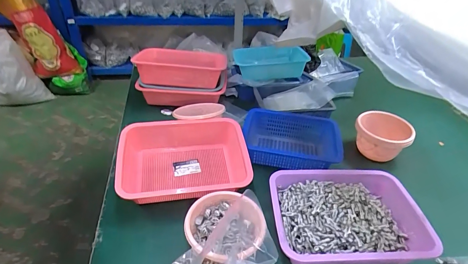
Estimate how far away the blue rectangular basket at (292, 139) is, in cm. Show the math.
Opposite edges: (243, 134), (343, 148)
Actual span ≈ 28.5 cm
Span in the image = sqrt((343 - 243)^2 + (148 - 134)^2) = 101 px
Focal length ≈ 290 px
Depth = focal length * actual span / span in the image = 290 * 28.5 / 101 = 81.8 cm
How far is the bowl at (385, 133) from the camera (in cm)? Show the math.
Opposite edges: (356, 136), (415, 136)
Actual span ≈ 17.2 cm
Span in the image = 415 - 356 = 59 px
Depth = focal length * actual span / span in the image = 290 * 17.2 / 59 = 84.5 cm
